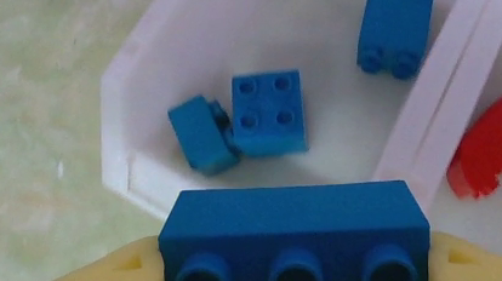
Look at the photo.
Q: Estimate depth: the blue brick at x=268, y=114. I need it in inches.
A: 8.4 in
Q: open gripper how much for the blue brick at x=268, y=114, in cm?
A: 3.2 cm
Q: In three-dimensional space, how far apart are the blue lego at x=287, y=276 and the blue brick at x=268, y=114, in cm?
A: 13.4 cm
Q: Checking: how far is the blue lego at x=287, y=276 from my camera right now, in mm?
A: 80 mm
